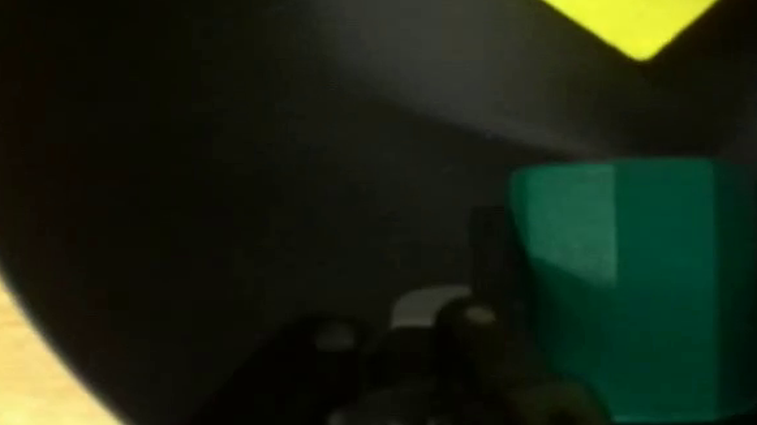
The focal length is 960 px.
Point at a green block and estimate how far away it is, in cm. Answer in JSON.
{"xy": [650, 284], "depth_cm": 13.2}
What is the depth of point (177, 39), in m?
0.164
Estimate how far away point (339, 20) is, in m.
0.185
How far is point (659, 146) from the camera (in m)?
0.186
